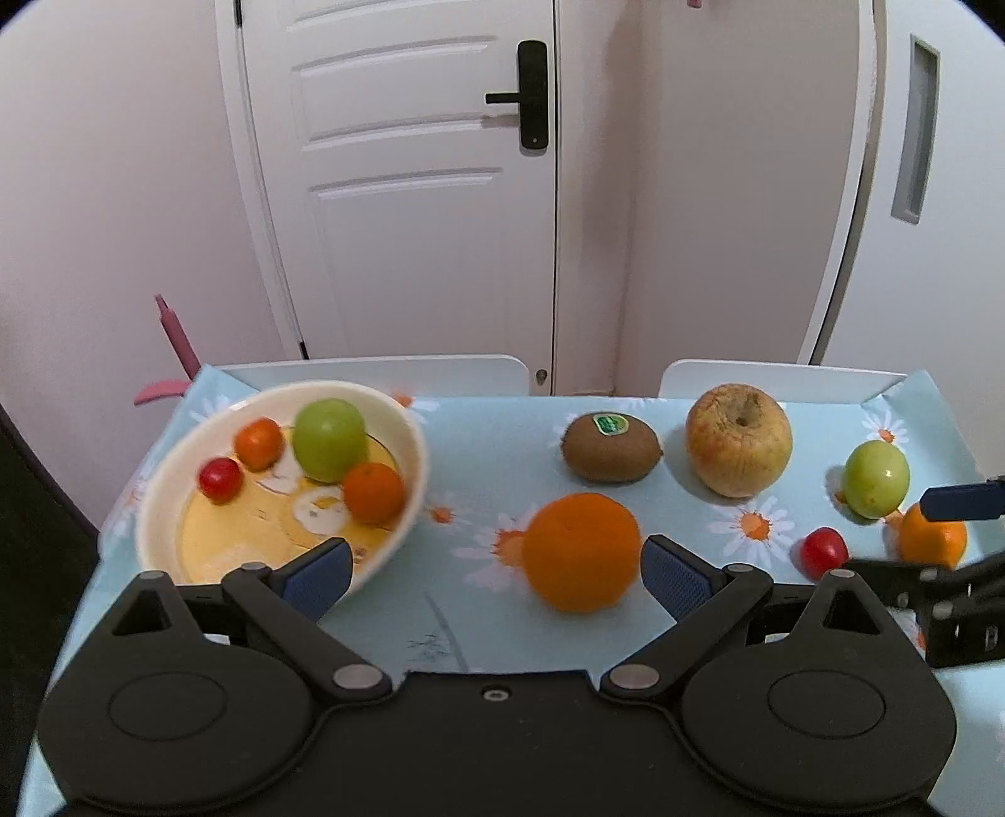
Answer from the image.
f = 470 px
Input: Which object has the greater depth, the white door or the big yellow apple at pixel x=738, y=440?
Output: the white door
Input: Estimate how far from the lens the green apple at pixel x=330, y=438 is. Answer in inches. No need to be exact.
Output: ~11 inches
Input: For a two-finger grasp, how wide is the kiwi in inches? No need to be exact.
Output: ~2 inches
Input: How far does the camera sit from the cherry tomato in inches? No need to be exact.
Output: ~11 inches
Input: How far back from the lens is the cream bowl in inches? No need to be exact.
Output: ~10 inches
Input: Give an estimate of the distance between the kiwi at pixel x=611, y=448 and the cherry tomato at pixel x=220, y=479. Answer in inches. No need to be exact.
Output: ~10 inches
